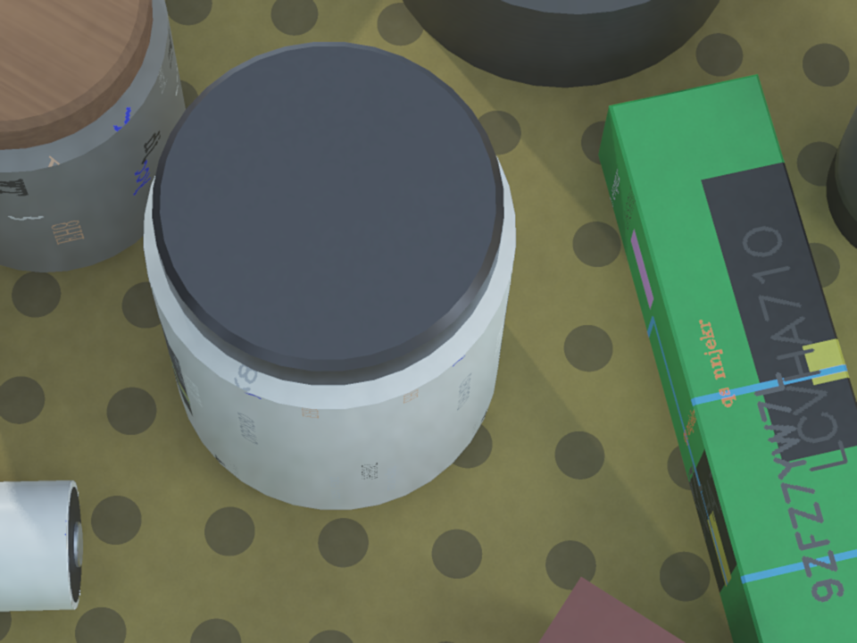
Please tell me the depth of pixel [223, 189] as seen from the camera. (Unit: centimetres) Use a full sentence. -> Pixel [223, 189] sits 56.4 cm from the camera.
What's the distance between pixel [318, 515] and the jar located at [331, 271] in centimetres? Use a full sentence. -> A straight line from pixel [318, 515] to the jar located at [331, 271] would be 12.3 cm long.
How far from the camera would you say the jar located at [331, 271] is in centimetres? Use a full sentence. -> The estimated depth of the jar located at [331, 271] from the camera is 55.9 cm.
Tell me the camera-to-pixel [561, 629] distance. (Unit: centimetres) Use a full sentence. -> The z-distance from the camera to pixel [561, 629] is 59.9 cm.
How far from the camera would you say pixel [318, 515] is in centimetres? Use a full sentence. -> The distance between the lens and pixel [318, 515] is 66.4 cm.
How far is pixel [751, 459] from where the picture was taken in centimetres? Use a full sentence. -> The depth of pixel [751, 459] is 63.4 cm.
